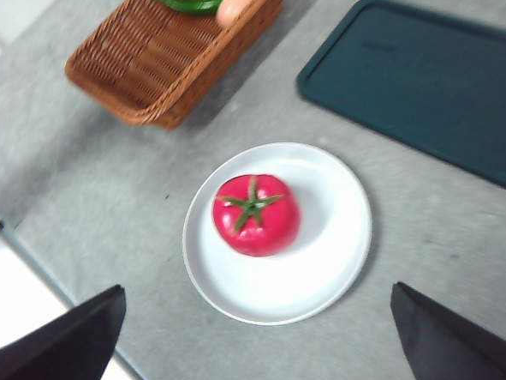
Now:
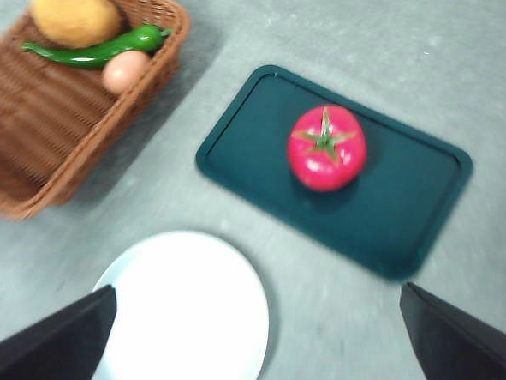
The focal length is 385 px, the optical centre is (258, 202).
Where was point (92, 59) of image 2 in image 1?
[207, 6]
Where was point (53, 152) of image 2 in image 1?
[167, 85]
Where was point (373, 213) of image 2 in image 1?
[490, 120]
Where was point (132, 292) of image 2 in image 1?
hidden
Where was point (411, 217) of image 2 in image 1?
out of view
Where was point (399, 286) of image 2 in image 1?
out of view
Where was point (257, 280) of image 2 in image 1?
[358, 183]
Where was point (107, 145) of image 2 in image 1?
[215, 75]
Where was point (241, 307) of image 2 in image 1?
[340, 212]
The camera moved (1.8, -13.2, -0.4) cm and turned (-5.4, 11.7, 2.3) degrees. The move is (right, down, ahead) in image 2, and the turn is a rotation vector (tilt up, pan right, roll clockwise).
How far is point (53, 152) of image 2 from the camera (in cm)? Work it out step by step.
In image 1: (167, 85)
Lens distortion: small
Without the rotation = (167, 85) rotated by (5.4, -11.7, -2.3) degrees = (67, 39)
Shift in y = 39 − 152 = -113 px
Pixels from centre = 39 − 202 = -163 px
Depth = (focal length × move down − pixels from centre × move ahead) ÷ shift = (385 × (-13.2) − (-163) × (-0.4)) ÷ (-113) = (-5082 − 65.2) ÷ (-113) = -5147.2 ÷ (-113) = 45.6 cm
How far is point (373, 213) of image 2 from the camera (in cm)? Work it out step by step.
In image 1: (490, 120)
Lens distortion: small
Without the rotation = (490, 120) rotated by (5.4, -11.7, -2.3) degrees = (394, 83)
Shift in y = 83 − 213 = -130 px
Pixels from centre = 83 − 202 = -119 px
Depth = (focal length × move down − pixels from centre × move ahead) ÷ shift = (385 × (-13.2) − (-119) × (-0.4)) ÷ (-130) = (-5082 − 47.6) ÷ (-130) = -5129.6 ÷ (-130) = 39.5 cm
